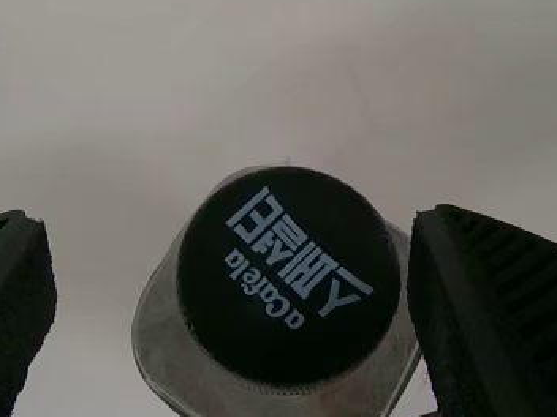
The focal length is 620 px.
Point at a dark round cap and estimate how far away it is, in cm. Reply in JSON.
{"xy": [288, 262], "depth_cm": 10.8}
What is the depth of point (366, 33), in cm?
31.4
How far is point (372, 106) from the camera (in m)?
0.300
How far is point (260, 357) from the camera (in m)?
0.104
